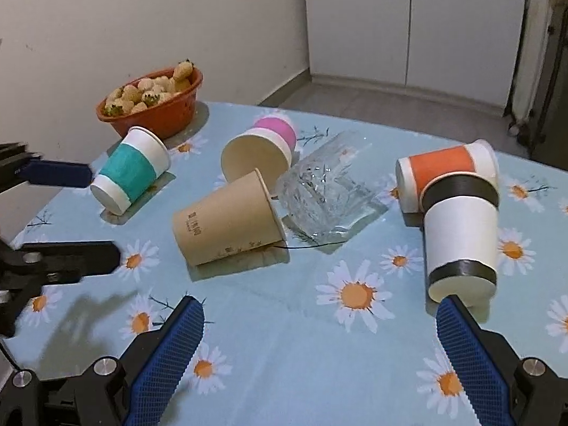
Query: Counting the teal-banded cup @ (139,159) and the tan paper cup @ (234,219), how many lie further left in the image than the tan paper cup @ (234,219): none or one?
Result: one
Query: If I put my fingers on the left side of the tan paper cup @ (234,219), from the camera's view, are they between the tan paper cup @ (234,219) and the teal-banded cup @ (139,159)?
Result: yes
